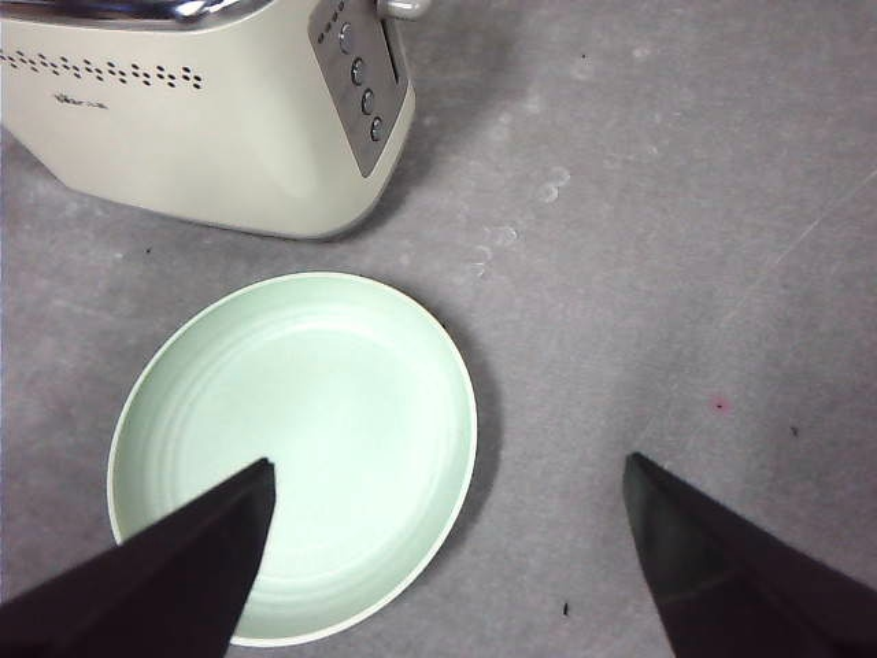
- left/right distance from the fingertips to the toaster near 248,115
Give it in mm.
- left by 98 millimeters
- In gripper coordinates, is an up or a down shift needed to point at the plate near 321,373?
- down
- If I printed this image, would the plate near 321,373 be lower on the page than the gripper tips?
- no
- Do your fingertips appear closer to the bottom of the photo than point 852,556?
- no
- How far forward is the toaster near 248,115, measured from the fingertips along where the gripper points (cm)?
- around 21.4 centimeters
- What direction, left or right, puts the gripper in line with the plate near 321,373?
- left
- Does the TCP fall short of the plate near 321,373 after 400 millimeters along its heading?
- no
